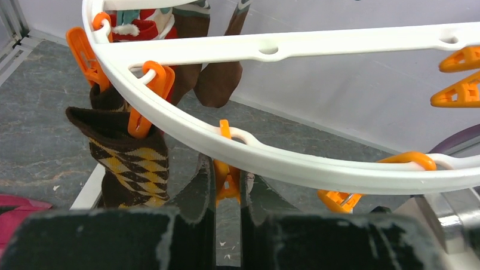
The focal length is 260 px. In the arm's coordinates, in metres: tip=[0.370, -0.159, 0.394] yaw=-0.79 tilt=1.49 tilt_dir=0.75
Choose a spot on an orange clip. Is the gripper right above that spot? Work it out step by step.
Orange clip: at (464, 89)
Spot straight below the gripper: (159, 255)
Gap right in the image: about 0.169 m
Gap up in the image: about 0.062 m
Image right, in the arm's axes = (cos(yaw), sin(yaw)) = (cos(-0.79), sin(-0.79)) = (0.704, -0.710)
Image up, in the arm's axes = (-sin(yaw), cos(yaw)) = (0.710, 0.704)
Move = gap right * image right + gap up * image up = 0.169 * (0.704, -0.710) + 0.062 * (0.710, 0.704) = (0.163, -0.076) m
Goal = tip + move = (0.370, -0.159) + (0.163, -0.076) = (0.533, -0.235) m
Length of the move = sqrt(0.163^2 + (-0.076)^2) = 0.180 m
Lined up (within 0.02 m)? 0.180 >= 0.02, so no
